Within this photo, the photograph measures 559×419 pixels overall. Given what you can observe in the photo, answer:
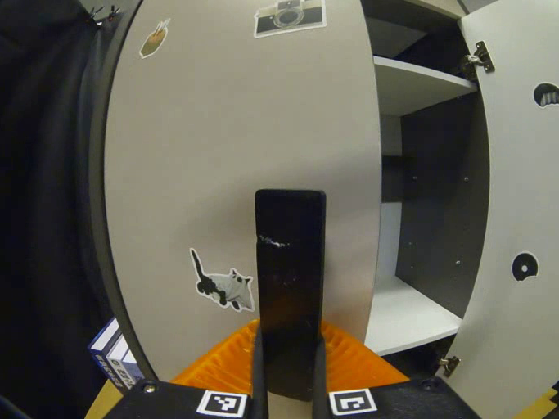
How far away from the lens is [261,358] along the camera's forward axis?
93 millimetres

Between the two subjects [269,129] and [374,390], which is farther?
[269,129]

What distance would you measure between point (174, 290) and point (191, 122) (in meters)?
0.114

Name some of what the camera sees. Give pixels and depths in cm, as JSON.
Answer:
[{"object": "cat sticker", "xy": [223, 286], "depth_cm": 14.7}]

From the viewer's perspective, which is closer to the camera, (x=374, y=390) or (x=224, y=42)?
(x=374, y=390)

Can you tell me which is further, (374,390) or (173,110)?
(173,110)

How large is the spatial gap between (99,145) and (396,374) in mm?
201

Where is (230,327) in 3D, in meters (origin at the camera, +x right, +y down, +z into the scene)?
(-0.032, 0.087, 0.151)

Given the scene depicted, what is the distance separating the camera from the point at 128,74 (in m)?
0.122

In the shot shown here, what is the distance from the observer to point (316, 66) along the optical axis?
126 millimetres

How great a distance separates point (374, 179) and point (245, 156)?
6.9 cm

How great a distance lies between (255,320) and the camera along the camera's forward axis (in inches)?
5.37

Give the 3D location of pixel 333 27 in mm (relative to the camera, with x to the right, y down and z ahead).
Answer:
(33, -129, 123)

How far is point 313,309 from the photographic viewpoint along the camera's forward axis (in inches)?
4.07

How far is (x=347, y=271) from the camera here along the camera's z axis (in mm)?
136

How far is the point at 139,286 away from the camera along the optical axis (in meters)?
0.143

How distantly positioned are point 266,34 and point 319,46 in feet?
0.110

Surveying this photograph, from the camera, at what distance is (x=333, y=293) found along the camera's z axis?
0.138 m
